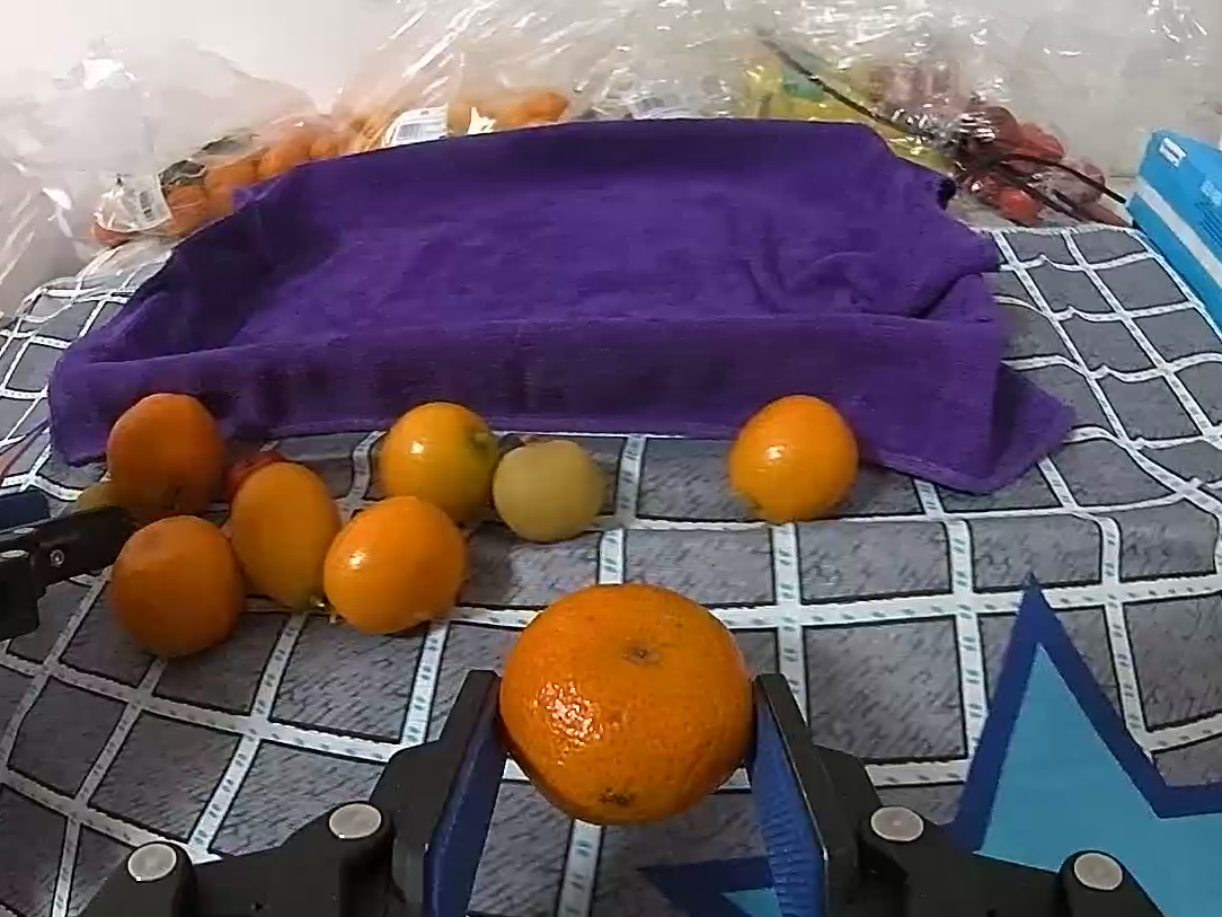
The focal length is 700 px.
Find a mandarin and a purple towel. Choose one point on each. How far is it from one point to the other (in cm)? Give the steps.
Mandarin: pixel (627, 704), depth ≈ 9.7 cm
Purple towel: pixel (568, 279), depth ≈ 27.4 cm
Offset across the image ≈ 12.6 cm
Depth offset = 27.4 − 9.7 = 17.7 cm
Distance = √(offset across the image² + depth offset²) = √(12.6² + 17.7²) = 21.7 cm
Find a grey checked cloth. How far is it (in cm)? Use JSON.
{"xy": [1121, 538], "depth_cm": 14.4}
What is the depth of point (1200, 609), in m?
0.135
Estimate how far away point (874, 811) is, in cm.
7.6
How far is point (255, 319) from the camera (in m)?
0.283
